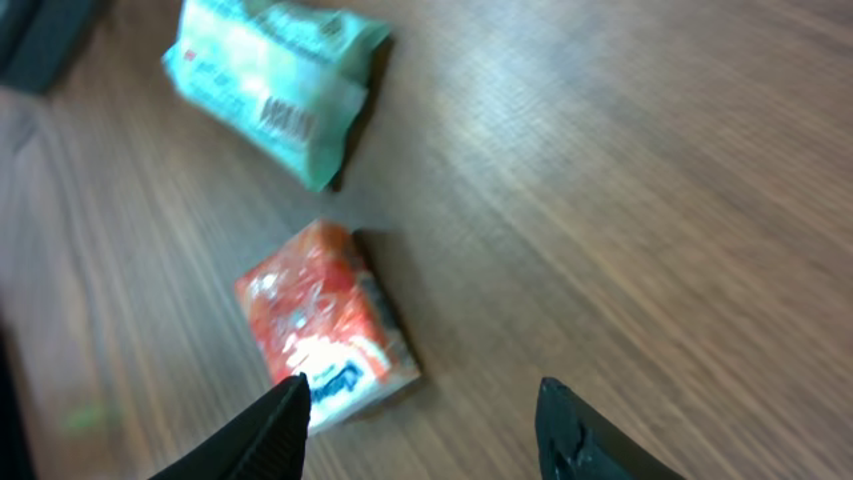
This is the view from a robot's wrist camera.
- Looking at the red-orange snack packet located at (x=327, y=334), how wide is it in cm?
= 5.4
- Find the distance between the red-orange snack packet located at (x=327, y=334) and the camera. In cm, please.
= 16.2
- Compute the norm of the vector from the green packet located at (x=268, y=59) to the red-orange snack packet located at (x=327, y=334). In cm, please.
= 12.4
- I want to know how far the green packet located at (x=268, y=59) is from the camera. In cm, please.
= 19.2
